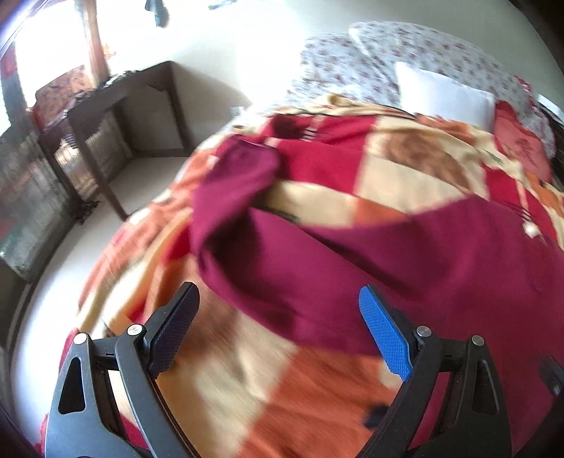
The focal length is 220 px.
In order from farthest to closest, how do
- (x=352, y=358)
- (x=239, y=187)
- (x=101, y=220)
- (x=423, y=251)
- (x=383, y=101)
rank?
(x=101, y=220)
(x=383, y=101)
(x=239, y=187)
(x=423, y=251)
(x=352, y=358)

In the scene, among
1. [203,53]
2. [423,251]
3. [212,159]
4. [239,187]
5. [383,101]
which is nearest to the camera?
[423,251]

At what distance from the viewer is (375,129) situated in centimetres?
30.1

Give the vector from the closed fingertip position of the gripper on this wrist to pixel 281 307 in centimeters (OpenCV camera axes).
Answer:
(0.2, 2.4, 3.0)

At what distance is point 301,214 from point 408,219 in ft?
0.370

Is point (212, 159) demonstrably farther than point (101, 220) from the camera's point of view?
No

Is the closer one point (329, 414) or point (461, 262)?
point (329, 414)

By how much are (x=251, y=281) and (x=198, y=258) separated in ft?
0.160

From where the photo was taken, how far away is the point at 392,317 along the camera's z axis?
79 mm

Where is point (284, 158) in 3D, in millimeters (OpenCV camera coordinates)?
(7, -95, 275)

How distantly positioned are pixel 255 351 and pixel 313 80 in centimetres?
87.7

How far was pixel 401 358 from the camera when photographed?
0.062m

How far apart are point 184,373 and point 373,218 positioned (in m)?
0.235

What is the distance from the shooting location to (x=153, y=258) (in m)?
0.204

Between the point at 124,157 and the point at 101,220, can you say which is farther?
the point at 124,157

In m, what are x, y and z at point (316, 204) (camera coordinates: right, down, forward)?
(0.041, -0.029, 0.237)

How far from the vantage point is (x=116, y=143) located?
1551mm

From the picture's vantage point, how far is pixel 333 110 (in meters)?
0.421

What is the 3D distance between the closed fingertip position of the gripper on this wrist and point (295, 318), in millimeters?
40

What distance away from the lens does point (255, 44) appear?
2.884ft

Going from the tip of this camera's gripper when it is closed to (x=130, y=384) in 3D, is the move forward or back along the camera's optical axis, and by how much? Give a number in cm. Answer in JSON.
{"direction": "back", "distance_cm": 9.0}

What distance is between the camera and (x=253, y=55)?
3.079 ft

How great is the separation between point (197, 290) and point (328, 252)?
10.5 centimetres

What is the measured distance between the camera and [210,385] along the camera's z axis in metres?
0.136

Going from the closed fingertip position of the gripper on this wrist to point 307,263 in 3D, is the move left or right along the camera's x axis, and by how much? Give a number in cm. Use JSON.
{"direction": "right", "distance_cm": 2.3}

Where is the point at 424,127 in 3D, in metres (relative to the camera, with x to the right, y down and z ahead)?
(0.254, -0.182, 0.288)

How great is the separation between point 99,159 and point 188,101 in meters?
1.065
